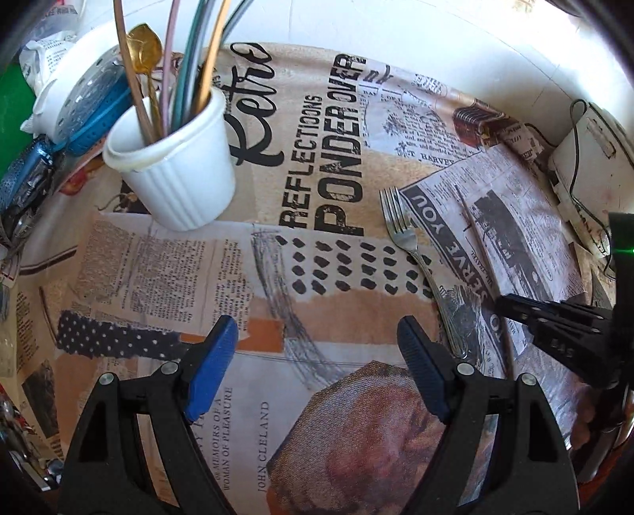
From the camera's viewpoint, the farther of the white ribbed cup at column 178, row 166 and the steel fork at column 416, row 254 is the steel fork.
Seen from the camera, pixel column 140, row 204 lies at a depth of 19.0 cm.
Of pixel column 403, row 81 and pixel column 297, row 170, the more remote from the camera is pixel column 403, row 81.
